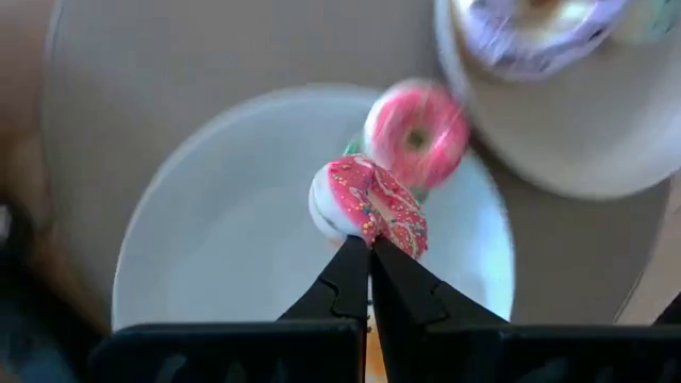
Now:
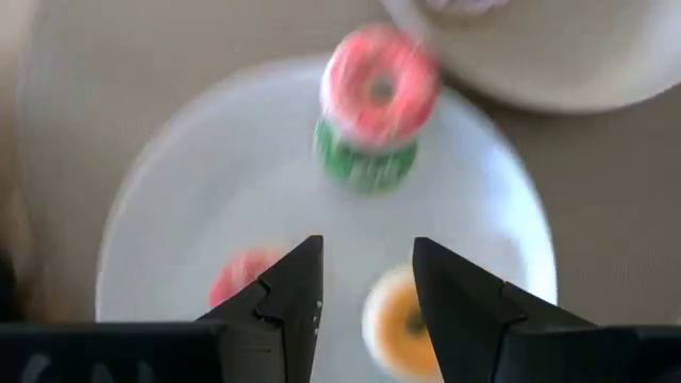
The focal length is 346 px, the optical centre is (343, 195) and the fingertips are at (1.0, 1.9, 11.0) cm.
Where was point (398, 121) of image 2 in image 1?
[427, 173]
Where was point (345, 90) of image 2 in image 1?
[387, 137]
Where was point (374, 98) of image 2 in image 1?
[408, 146]
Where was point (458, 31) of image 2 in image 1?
[489, 86]
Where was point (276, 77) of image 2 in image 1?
[319, 98]
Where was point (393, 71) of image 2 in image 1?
[432, 128]
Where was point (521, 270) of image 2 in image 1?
[486, 302]
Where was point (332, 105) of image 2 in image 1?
[374, 146]
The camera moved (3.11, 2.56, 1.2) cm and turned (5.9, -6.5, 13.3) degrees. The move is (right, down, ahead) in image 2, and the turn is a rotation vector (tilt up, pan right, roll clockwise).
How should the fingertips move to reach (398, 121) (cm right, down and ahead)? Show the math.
Same point in image 1: (427, 173)
Lens distortion: small
With the camera's turn undone = (427, 173) rotated by (-5.9, 6.5, -13.3) degrees = (466, 184)
Disparity in x = 466 - 398 = 68 px
Pixels from centre = 466 - 343 = 123 px
Depth = (focal length * move right - pixels from centre * move ahead) / disparity = (346 * 3.11 - 123 * 1.2) / 68 = (1076.06 - 147.6) / 68 = 928.46 / 68 = 13.7 cm
Right of the camera = (x - centre x) * depth / focal length = (398 - 343) * 13.7 / 346 = 2.2 cm
Down from the camera = (y - centre y) * depth / focal length = (121 - 195) * 13.7 / 346 = -2.9 cm
Offset = (right, down, depth) - fingertips = (2.2, -2.9, 13.7) - (1.0, 1.9, 11.0) = (1.2, -4.8, 2.7) cm
Between the fingers? no
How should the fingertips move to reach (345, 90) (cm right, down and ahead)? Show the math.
Same point in image 1: (387, 137)
Lens distortion: small
With the camera's turn undone = (387, 137) rotated by (-5.9, 6.5, -13.3) degrees = (416, 159)
Disparity in x = 416 - 345 = 71 px
Pixels from centre = 416 - 343 = 73 px
Depth = (focal length * move right - pixels from centre * move ahead) / disparity = (346 * 3.11 - 73 * 1.2) / 71 = (1076.06 - 87.6) / 71 = 988.46 / 71 = 13.9 cm
Right of the camera = (x - centre x) * depth / focal length = (345 - 343) * 13.9 / 346 = 0.1 cm
Down from the camera = (y - centre y) * depth / focal length = (90 - 195) * 13.9 / 346 = -4.2 cm
Offset = (right, down, depth) - fingertips = (0.1, -4.2, 13.9) - (1.0, 1.9, 11.0) = (-0.9, -6.1, 2.9) cm
Between the fingers? no
